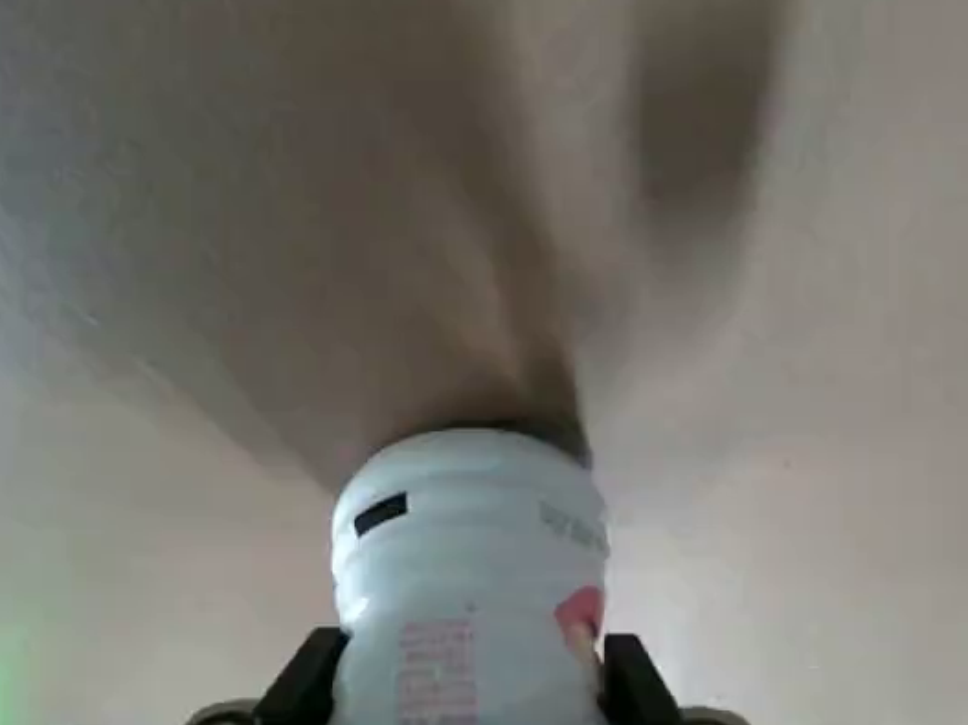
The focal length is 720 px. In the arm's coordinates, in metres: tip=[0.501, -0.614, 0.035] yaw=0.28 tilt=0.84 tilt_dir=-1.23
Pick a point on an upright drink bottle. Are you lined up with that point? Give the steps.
Upright drink bottle: at (465, 674)
Where the gripper would land if lowered straight down: (476, 501)
Offset right in the picture ≈ 0.000 m
Offset up in the picture ≈ 0.042 m (measured in the arm's xy plane; from this camera angle, the point appears below the landing spot)
Picture right, in the arm's axes = (cos(yaw), sin(yaw)) = (cos(0.28), sin(0.28)) = (0.961, 0.276)
Picture up, in the arm's axes = (-sin(yaw), cos(yaw)) = (-0.276, 0.961)
Move = offset right · picture right + offset up · picture up = 0.000 · (0.961, 0.276) + 0.042 · (-0.276, 0.961) = (-0.012, 0.040) m
New position = tip + move = (0.501, -0.614) + (-0.012, 0.040) = (0.489, -0.574) m
Distance to move = √((-0.012)² + 0.040²) = 0.042 m
Lined up (within 0.02 m)? 0.042 ≥ 0.02, so no
